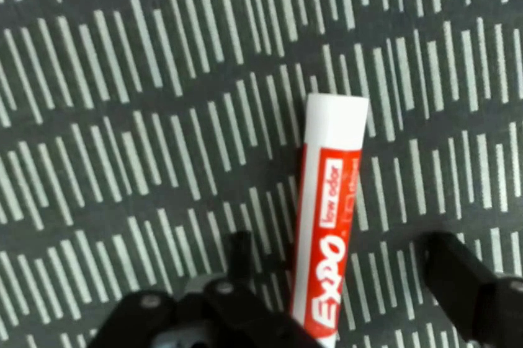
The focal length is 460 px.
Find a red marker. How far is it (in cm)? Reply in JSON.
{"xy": [335, 111], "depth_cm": 13.3}
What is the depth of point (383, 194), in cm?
15.8
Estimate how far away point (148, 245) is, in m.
0.154
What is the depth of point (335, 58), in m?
0.145
